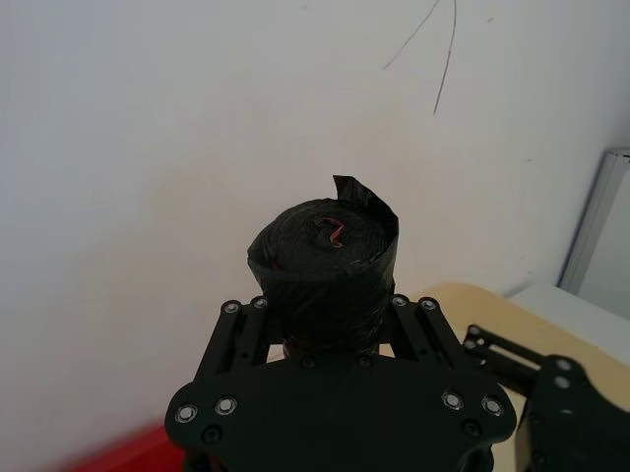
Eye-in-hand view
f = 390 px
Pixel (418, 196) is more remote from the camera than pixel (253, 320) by 26 cm.
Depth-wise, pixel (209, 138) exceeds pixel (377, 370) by 15 cm.
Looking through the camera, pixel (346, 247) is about 14 cm away.
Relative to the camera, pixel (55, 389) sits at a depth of 26 cm.
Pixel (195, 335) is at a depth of 32 cm.
